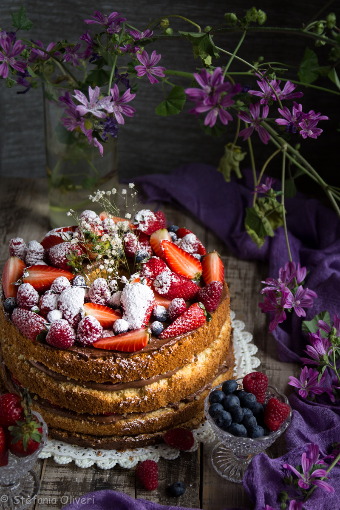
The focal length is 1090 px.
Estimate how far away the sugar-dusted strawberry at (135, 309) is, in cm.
99.7
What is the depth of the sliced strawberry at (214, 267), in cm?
107.5
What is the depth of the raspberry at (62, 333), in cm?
97.5
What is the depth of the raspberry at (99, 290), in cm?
101.5
